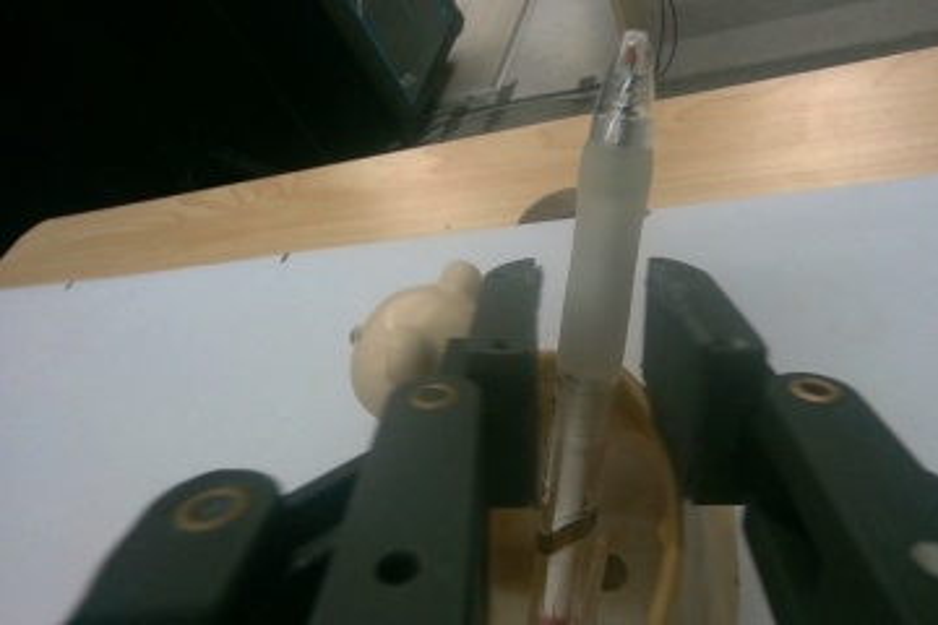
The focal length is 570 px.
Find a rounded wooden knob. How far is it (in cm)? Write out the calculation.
Location: (402, 334)
Edge pixels: (355, 389), (475, 269)
Size in pixels = √((475 - 355)² + (389 - 269)²) = 170 px
Real size ≈ 3.0 cm
Depth = focal length · real size / size in pixels = 570 · 3.0 / 170 = 10.1 cm
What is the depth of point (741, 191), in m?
0.254
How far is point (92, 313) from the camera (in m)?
0.354
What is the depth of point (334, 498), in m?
0.070
